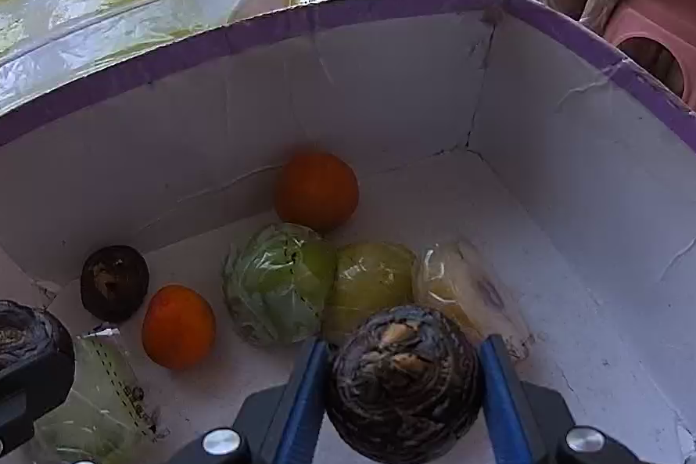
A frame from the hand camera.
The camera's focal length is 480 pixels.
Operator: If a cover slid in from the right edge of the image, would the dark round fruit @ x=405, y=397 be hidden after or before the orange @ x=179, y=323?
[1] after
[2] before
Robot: [2]
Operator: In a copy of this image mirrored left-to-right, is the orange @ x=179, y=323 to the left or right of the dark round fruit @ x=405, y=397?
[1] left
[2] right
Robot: [2]
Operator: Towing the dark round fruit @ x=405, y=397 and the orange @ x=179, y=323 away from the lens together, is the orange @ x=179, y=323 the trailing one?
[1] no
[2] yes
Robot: [1]
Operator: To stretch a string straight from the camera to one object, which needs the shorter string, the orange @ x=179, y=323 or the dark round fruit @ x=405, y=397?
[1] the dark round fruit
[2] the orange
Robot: [1]
